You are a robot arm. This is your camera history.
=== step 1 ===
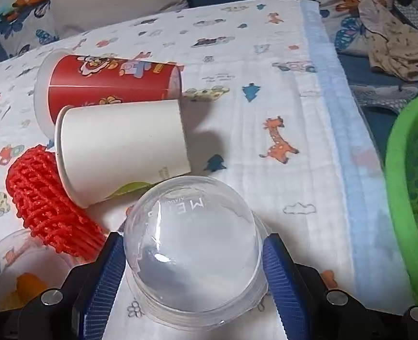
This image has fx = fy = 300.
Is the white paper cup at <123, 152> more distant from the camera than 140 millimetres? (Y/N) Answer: Y
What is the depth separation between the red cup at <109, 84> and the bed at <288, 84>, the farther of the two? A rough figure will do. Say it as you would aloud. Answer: fifty-eight millimetres
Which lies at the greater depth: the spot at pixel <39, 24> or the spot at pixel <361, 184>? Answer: the spot at pixel <39, 24>
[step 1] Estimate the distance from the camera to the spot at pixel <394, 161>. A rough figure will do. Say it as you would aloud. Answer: one hundred sixty-eight millimetres
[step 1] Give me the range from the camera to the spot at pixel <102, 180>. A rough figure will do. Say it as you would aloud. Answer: one hundred eighty-five millimetres
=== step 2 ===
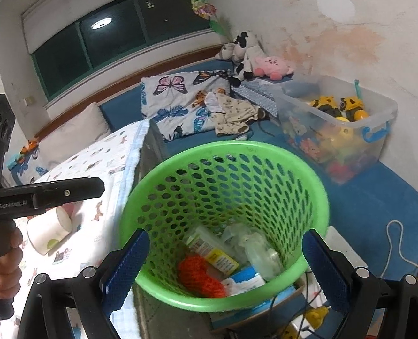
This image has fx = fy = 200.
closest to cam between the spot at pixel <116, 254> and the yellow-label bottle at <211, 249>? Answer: the spot at pixel <116, 254>
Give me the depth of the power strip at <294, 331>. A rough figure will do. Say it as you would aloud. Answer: two hundred fifty-nine millimetres
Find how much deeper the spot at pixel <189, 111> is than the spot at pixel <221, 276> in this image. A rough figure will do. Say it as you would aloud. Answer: eight hundred twenty millimetres
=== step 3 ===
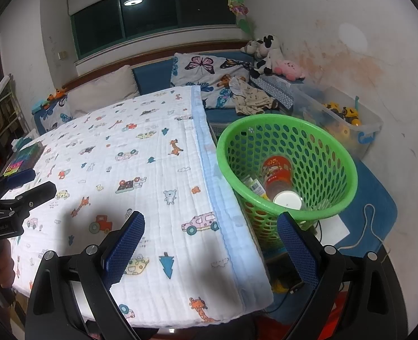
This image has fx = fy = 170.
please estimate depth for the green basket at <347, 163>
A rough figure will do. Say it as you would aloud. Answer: two hundred fifty-seven millimetres
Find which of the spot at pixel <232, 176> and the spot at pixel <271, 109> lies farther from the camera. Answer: the spot at pixel <271, 109>
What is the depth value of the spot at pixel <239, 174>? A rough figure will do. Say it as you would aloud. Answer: four hundred twenty-three millimetres
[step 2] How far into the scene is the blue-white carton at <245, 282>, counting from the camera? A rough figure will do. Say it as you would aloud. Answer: two hundred sixty-nine millimetres
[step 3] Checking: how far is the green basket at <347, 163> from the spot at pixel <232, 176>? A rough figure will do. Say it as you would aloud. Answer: two hundred thirty-eight millimetres
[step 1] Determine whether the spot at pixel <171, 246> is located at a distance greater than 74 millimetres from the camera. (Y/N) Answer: Y
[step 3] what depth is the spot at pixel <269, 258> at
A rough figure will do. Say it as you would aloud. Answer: three hundred seventy millimetres
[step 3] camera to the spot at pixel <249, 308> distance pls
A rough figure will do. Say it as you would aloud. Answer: one hundred thirty-five millimetres
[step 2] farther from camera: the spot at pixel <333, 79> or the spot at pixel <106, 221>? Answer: the spot at pixel <333, 79>
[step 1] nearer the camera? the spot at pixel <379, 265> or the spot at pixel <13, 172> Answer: the spot at pixel <379, 265>
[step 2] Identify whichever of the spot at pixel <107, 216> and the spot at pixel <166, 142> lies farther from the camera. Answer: the spot at pixel <166, 142>
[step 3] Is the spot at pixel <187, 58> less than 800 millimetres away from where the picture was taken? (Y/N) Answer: N
